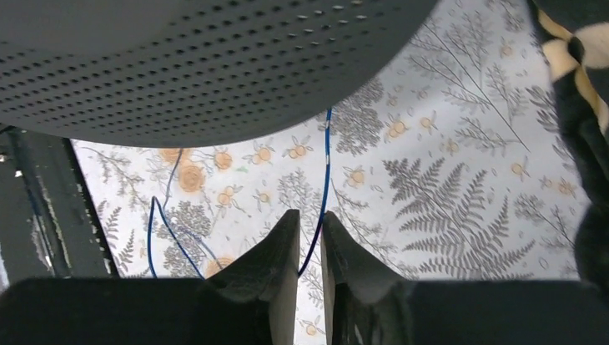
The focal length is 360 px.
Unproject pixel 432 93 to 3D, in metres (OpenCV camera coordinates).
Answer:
(0.119, -0.074, 0.332)

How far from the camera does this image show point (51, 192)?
407 millimetres

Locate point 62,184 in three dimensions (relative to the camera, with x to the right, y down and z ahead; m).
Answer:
(-0.269, 0.013, 0.405)

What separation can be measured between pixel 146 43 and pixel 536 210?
0.33 metres

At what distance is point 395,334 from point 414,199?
30.5cm

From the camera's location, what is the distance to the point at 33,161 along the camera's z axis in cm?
41.4

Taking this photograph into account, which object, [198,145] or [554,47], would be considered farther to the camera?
[554,47]

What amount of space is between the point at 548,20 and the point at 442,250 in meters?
0.21

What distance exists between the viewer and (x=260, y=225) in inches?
13.97

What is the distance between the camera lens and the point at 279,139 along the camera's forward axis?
0.36 meters

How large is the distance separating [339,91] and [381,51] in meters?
0.02

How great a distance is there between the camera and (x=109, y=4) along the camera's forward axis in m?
0.09

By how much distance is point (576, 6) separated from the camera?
0.775 feet

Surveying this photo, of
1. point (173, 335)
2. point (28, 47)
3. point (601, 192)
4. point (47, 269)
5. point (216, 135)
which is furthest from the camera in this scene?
point (47, 269)

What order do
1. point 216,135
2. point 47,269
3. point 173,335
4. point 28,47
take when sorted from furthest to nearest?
point 47,269 > point 216,135 > point 28,47 > point 173,335

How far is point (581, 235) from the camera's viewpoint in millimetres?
291

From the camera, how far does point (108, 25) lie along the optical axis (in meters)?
0.09

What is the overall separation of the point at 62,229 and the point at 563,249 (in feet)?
1.64

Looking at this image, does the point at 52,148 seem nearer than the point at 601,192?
No

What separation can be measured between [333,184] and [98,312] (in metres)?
0.32

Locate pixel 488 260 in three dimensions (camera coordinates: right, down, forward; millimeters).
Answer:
(161, 77, 310)

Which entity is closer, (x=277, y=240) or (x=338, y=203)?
(x=277, y=240)

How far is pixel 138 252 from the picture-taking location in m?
0.38
